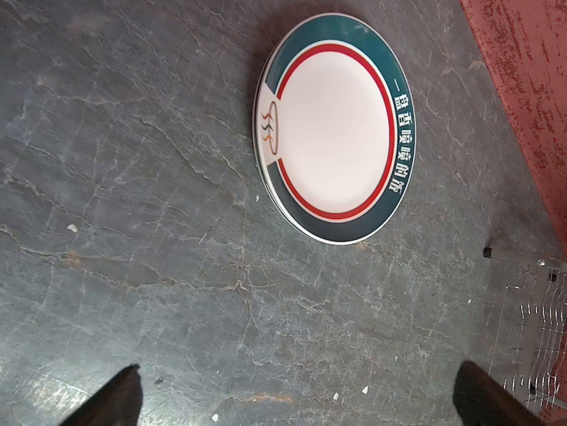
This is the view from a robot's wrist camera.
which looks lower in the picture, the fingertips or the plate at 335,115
the fingertips

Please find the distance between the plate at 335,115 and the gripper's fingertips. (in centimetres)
26.4

